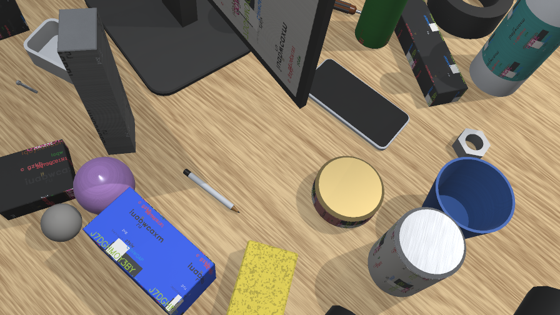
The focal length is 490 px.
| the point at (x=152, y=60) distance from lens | 665mm |
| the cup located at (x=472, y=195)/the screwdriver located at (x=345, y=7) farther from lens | the screwdriver |
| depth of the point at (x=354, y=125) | 654mm |
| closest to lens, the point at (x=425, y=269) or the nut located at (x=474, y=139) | the point at (x=425, y=269) |
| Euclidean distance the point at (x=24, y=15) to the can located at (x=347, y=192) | 513mm |
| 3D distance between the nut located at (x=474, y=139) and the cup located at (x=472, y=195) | 96mm |
